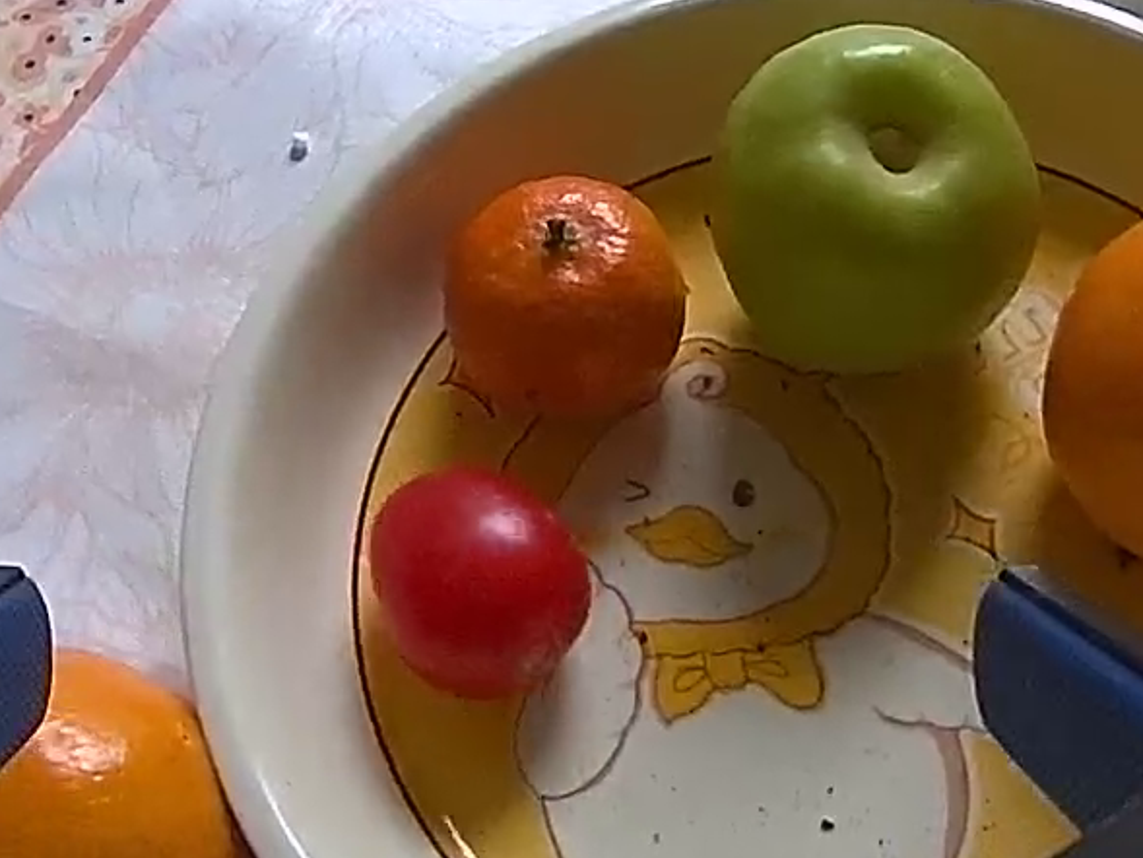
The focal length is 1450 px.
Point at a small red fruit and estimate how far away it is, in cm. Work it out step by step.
Location: (482, 581)
Endpoints: (375, 516), (569, 649)
Apparent size = √((569 - 375)² + (649 - 516)²) = 235 px
Real size ≈ 3.4 cm
Distance = focal length × real size / apparent size = 1450 × 3.4 / 235 = 21.0 cm
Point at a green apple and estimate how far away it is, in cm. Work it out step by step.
Location: (880, 193)
Endpoints: (858, 376), (892, 26)
Apparent size = √((892 - 858)² + (376 - 26)²) = 352 px
Real size ≈ 5.3 cm
Distance = focal length × real size / apparent size = 1450 × 5.3 / 352 = 21.8 cm
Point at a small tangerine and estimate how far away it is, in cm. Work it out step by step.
Location: (563, 294)
Endpoints: (565, 175), (565, 422)
Apparent size = 422 - 175 = 247 px
Real size ≈ 3.8 cm
Distance = focal length × real size / apparent size = 1450 × 3.8 / 247 = 22.3 cm
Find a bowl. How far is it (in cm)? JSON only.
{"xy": [288, 406], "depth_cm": 22.1}
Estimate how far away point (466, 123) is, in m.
0.245
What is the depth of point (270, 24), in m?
0.319
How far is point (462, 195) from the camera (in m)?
0.246
